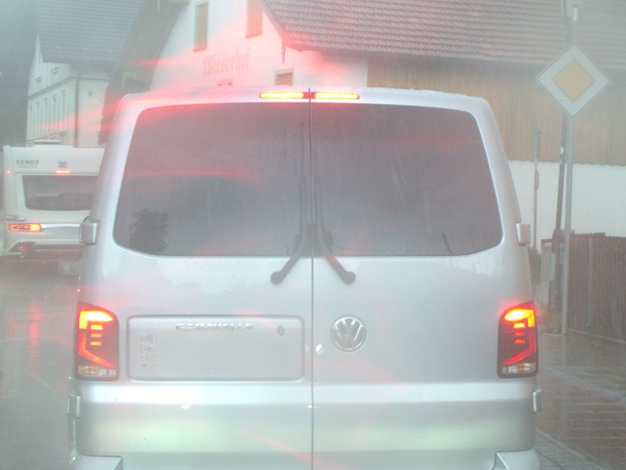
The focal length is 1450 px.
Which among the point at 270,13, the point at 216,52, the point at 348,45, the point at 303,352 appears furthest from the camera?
the point at 216,52

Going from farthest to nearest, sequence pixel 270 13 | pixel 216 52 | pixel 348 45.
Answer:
pixel 216 52 > pixel 270 13 > pixel 348 45

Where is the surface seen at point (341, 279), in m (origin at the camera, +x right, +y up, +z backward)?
(0.10, -0.16, -5.25)

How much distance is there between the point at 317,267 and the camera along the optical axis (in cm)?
526

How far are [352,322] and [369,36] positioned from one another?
27402mm

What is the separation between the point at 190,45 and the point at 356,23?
956 centimetres

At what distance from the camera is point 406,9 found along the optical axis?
3368 cm

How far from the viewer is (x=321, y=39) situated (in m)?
31.4

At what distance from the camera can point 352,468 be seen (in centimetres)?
527

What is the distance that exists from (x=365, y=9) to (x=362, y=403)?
93.6 ft

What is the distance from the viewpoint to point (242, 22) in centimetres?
3743

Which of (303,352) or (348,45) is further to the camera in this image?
(348,45)

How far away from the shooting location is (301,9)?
32.5 m

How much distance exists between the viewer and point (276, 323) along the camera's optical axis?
5.26 metres

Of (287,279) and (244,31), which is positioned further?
(244,31)

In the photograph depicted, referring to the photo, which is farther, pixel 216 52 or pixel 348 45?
pixel 216 52

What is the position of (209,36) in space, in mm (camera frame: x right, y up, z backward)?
(-2842, 5396, -39669)

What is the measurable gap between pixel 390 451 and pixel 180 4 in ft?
119

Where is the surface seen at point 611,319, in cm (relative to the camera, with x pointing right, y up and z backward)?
(304, -85, -1473)

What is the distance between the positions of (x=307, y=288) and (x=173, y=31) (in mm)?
36940

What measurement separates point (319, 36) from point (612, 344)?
17912 millimetres

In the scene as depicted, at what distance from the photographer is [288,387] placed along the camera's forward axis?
5.26 meters

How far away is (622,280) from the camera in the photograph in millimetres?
14349
